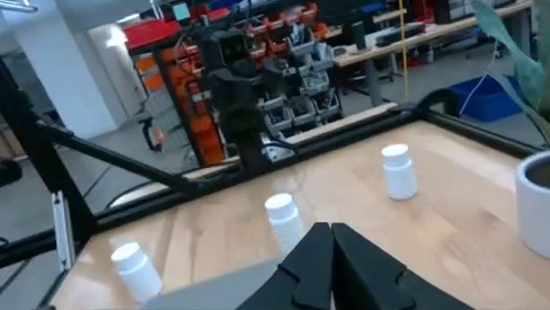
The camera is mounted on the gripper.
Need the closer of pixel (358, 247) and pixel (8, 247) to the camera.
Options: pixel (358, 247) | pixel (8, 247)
pixel (358, 247)
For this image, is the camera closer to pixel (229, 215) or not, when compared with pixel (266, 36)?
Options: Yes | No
Yes
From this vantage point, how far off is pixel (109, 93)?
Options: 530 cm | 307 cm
530 cm
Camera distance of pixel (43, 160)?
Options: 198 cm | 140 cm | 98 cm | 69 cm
69 cm
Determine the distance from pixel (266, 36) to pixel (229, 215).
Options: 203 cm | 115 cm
203 cm
